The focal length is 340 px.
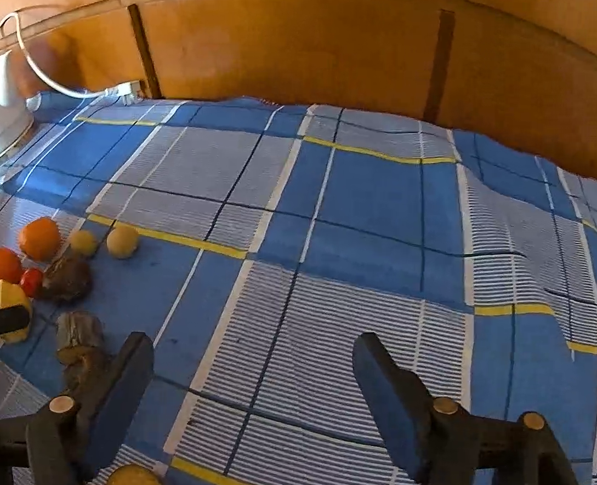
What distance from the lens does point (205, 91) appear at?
1.387 feet

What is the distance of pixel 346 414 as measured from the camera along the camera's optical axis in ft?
0.601

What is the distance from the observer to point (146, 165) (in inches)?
12.69

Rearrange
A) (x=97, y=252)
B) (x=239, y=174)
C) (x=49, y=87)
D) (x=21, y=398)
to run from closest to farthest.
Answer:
(x=21, y=398)
(x=97, y=252)
(x=239, y=174)
(x=49, y=87)

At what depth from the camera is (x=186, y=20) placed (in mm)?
342

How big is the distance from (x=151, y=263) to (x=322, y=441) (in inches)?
7.19

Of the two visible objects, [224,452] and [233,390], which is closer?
[224,452]

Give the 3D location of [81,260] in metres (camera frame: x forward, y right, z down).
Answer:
(0.224, -0.168, 0.014)

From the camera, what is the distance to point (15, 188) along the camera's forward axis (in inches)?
11.73

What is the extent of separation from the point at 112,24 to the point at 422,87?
0.425m

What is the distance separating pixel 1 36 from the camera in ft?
1.137

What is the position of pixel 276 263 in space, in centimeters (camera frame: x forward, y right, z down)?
(25.1, -1.7, 1.6)

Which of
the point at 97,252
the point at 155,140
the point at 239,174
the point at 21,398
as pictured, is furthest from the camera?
the point at 155,140

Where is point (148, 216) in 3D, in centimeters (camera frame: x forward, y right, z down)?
(27.8, -13.3, -2.4)

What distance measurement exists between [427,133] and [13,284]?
16.98 inches

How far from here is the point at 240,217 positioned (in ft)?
0.913

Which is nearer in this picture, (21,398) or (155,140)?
(21,398)

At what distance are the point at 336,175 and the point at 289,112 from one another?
0.398 ft

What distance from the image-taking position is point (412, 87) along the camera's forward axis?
364 millimetres

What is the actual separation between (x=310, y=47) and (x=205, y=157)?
184 millimetres

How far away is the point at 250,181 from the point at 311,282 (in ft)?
0.393

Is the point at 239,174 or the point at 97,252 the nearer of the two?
the point at 97,252

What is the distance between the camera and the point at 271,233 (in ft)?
0.880
